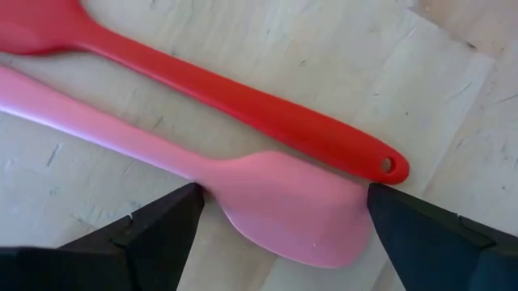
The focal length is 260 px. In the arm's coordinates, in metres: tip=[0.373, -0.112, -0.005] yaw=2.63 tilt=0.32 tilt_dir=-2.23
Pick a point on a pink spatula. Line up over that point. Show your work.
Pink spatula: pixel (292, 205)
Where the gripper would land: (285, 193)
Offset right in the picture ≈ -0.001 m
Offset up in the picture ≈ 0.000 m
Picture right, in the arm's axes = (cos(yaw), sin(yaw)) = (cos(2.63), sin(2.63)) = (-0.872, 0.490)
Picture up, in the arm's axes = (-sin(yaw), cos(yaw)) = (-0.490, -0.872)
Move = offset right * picture right + offset up * picture up = -0.001 * (-0.872, 0.490) + 0.000 * (-0.490, -0.872) = (0.001, 0.000) m
New position = tip + move = (0.373, -0.112) + (0.001, 0.000) = (0.374, -0.112) m
Distance to move = sqrt(0.001^2 + 0.000^2) = 0.001 m
Already lined up (within 0.02 m)? 0.001 < 0.02, so yes
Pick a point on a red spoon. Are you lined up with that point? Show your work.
Red spoon: pixel (242, 105)
Where the gripper would land: (285, 193)
Offset right in the picture ≈ -0.018 m
Offset up in the picture ≈ 0.034 m
Picture right, in the arm's axes = (cos(yaw), sin(yaw)) = (cos(2.63), sin(2.63)) = (-0.872, 0.490)
Picture up, in the arm's axes = (-sin(yaw), cos(yaw)) = (-0.490, -0.872)
Move = offset right * picture right + offset up * picture up = -0.018 * (-0.872, 0.490) + 0.034 * (-0.490, -0.872) = (-0.001, -0.038) m
New position = tip + move = (0.373, -0.112) + (-0.001, -0.038) = (0.372, -0.150) m
Distance to move = sqrt((-0.001)^2 + (-0.038)^2) = 0.038 m
Lined up (within 0.02 m)? 0.038 >= 0.02, so no
